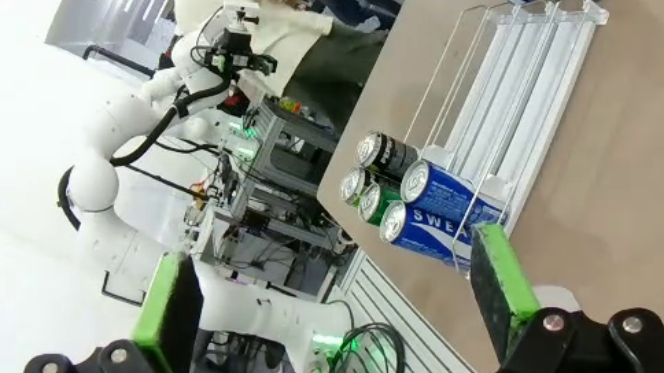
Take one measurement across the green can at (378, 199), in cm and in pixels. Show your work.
Real size ~ 5.5 cm
Endpoints: (362, 219), (389, 186)
Size in pixels = sqrt((389 - 362)**2 + (219 - 186)**2) = 43 px
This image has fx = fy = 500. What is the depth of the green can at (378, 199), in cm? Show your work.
Distance = focal length * real size / size in pixels = 500 * 5.5 / 43 = 64.0 cm
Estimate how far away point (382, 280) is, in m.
1.068
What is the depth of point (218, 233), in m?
3.046
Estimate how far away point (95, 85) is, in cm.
401.9
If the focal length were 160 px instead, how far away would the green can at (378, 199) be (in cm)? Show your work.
Distance = focal length * real size / size in pixels = 160 * 5.5 / 43 = 20.5 cm
